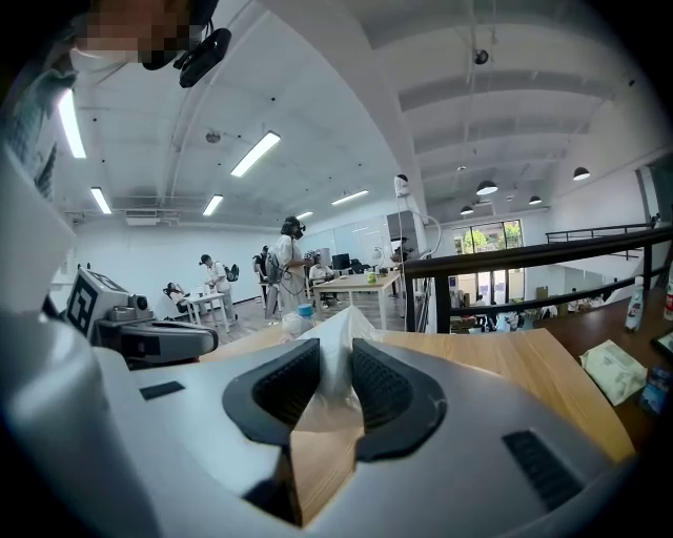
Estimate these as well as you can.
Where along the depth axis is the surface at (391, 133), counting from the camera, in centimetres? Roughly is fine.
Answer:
120
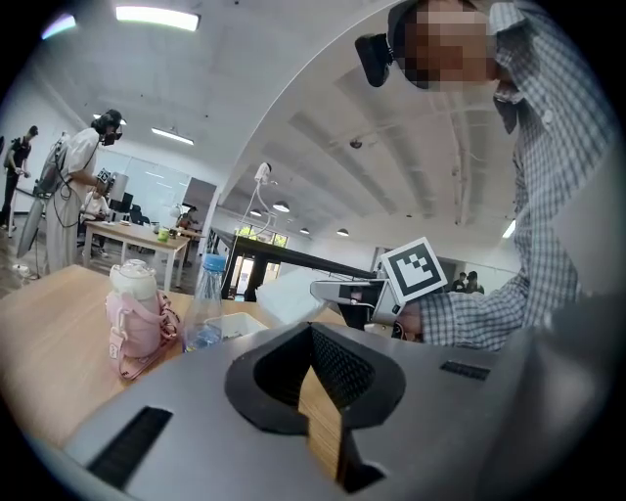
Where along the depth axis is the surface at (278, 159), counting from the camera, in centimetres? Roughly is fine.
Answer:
414
